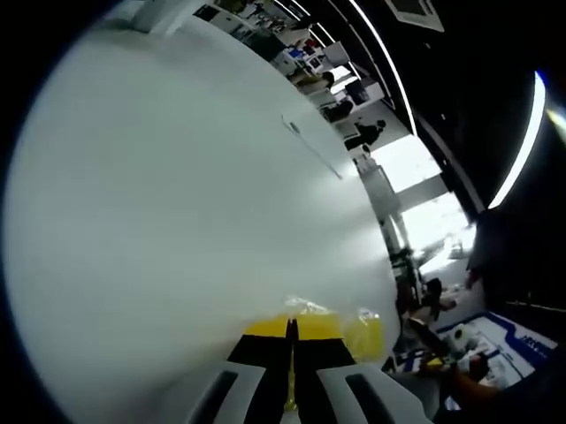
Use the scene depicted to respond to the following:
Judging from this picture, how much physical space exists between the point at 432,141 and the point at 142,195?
5714 millimetres

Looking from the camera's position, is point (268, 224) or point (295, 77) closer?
point (268, 224)

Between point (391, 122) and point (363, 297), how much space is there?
21.165 feet

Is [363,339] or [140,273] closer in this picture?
[140,273]

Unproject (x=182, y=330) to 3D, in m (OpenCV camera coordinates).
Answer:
(-0.073, 0.065, 0.095)

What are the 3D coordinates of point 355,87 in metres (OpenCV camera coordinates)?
(1.130, -2.618, 2.526)

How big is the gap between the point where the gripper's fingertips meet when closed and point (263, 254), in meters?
0.072

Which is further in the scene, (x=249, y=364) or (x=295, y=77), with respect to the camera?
(x=295, y=77)

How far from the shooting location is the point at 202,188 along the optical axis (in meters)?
0.151

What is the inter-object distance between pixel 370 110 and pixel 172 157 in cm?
708.9

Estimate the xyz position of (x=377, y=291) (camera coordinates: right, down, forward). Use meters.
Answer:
(0.235, 0.167, 0.468)

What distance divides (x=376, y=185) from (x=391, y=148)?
4373 millimetres

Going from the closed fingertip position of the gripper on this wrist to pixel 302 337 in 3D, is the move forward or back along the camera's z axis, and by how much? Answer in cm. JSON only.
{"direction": "back", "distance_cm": 4.5}

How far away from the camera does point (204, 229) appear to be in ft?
0.462

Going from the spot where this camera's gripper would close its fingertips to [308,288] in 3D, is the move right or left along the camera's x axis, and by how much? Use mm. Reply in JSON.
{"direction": "right", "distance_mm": 21}

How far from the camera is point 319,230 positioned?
305mm

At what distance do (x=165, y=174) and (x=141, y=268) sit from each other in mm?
79

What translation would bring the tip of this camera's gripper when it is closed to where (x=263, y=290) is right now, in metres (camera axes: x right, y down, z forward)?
(-0.025, 0.004, 0.042)

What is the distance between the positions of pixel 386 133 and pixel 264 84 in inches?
234.32

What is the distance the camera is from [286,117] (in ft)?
1.324

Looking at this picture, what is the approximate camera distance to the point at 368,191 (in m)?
1.521

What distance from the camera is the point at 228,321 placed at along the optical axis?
0.125 meters

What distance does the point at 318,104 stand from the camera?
2.306m

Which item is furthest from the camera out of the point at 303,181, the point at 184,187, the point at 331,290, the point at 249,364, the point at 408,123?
the point at 408,123

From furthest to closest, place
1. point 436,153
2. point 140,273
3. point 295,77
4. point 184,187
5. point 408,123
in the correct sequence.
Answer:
point 408,123 > point 436,153 > point 295,77 > point 184,187 > point 140,273

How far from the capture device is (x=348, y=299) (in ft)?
0.984

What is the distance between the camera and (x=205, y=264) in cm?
13.1
